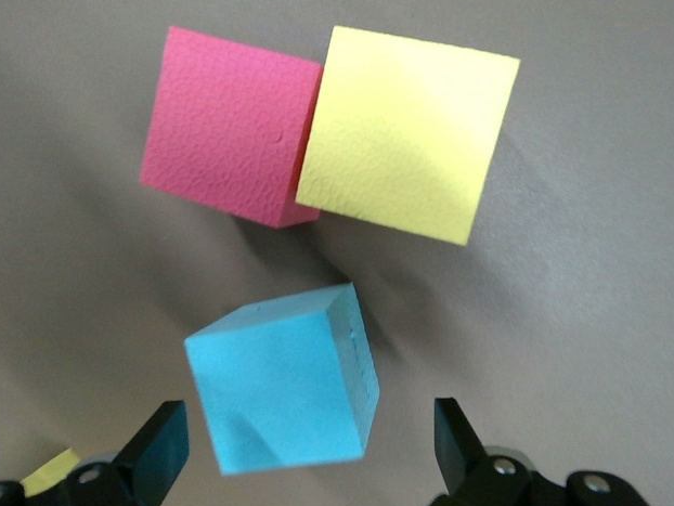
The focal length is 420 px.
The camera depth at the red block seen at (x=230, y=127) is 0.150 m.
The distance between the camera and the tilted light blue block seen at (x=284, y=381) comes out to 0.155 m.
Of point (x=306, y=115) and point (x=552, y=389), nearest the camera position is point (x=306, y=115).
Between point (x=588, y=31) and point (x=272, y=202), the lens is nearest to point (x=272, y=202).
The z-distance from the camera to point (x=466, y=428) is 0.124 m.
From the viewpoint of this photo, point (x=358, y=327) is 0.196 m away.
Along the camera's viewing axis, point (x=141, y=462) is 0.115 m out.
